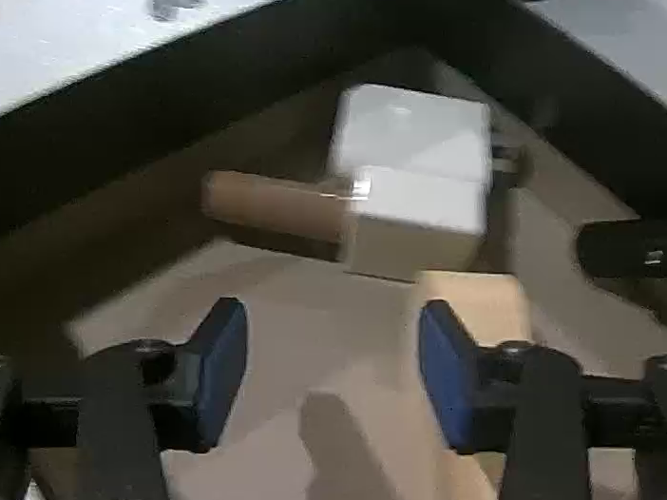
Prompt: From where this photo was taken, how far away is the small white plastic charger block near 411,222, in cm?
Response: 20.5

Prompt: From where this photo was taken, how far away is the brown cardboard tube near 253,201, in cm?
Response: 21.6

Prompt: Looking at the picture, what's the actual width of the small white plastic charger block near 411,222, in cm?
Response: 4.0

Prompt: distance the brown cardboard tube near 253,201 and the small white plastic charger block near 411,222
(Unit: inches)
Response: 1.9

